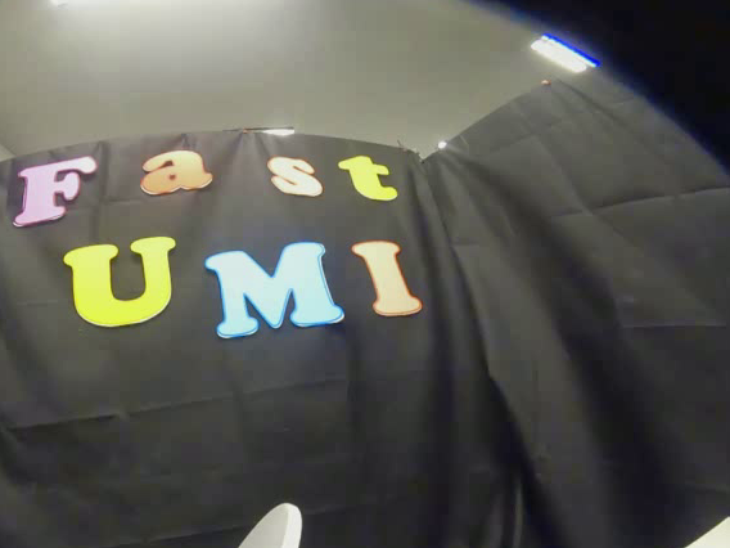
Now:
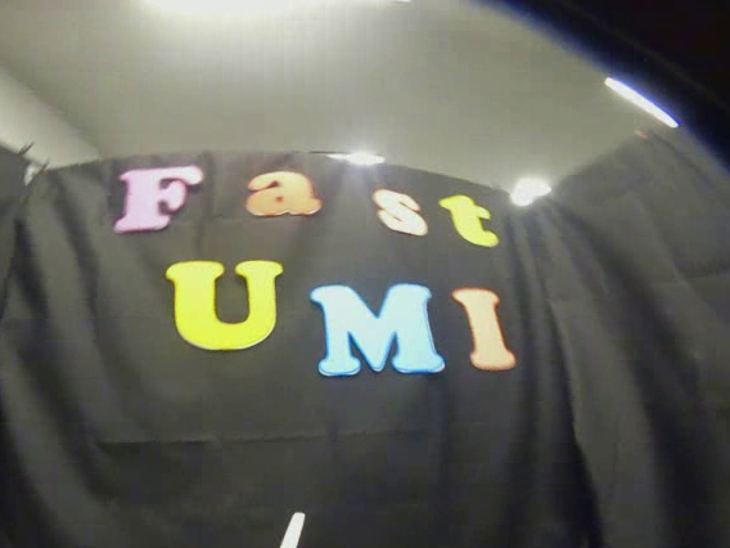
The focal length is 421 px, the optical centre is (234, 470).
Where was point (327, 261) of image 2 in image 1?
[221, 230]
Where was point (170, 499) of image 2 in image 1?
[85, 477]
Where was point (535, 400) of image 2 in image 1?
[447, 342]
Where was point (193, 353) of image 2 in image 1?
[94, 332]
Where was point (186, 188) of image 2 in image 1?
[81, 177]
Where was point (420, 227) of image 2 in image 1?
[316, 188]
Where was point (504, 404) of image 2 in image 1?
[414, 348]
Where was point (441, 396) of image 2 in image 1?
[346, 346]
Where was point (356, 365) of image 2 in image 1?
[254, 325]
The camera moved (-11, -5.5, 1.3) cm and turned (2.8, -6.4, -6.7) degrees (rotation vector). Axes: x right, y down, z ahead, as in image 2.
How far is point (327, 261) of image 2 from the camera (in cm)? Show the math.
Match in image 1: (221, 230)
Lens distortion: too large to triangulate
Estimated depth ≈ 110.6 cm
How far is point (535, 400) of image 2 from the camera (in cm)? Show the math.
Match in image 1: (447, 342)
Lens distortion: too large to triangulate
Estimated depth ≈ 103.1 cm
